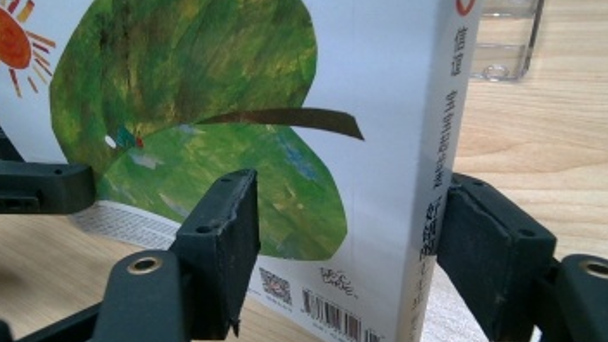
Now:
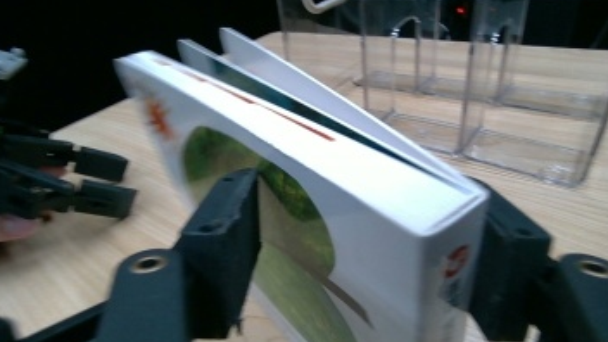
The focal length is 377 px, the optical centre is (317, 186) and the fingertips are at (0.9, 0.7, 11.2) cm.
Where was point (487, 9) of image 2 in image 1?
out of view
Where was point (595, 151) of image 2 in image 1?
[533, 45]
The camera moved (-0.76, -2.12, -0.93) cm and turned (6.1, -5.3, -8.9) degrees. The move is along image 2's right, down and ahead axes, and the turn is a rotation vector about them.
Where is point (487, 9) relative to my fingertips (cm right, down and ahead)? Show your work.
In image 1: out of view, so can't triangulate
Estimated depth ≈ 23.5 cm
Right of the camera ≈ 10.8 cm
Down from the camera ≈ -11.1 cm
Offset = (right, down, depth) - fingertips = (10.8, -11.1, 23.5) - (0.9, 0.7, 11.2) = (9.9, -11.8, 12.3) cm
Would the fingertips close on that exact spot? no
